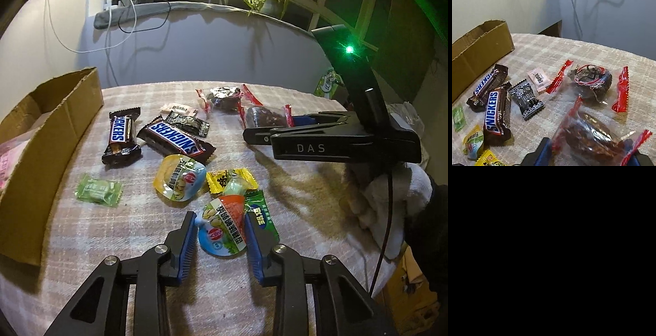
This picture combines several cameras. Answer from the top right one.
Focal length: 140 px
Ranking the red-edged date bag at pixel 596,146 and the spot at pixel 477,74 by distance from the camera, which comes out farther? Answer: spot at pixel 477,74
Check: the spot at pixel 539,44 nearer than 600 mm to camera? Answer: Yep.
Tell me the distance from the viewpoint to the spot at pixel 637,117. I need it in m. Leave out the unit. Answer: 0.12
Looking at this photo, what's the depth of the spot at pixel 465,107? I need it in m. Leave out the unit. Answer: 0.20
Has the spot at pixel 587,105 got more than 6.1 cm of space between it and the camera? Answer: Yep.
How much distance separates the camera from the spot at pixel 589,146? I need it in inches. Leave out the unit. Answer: 3
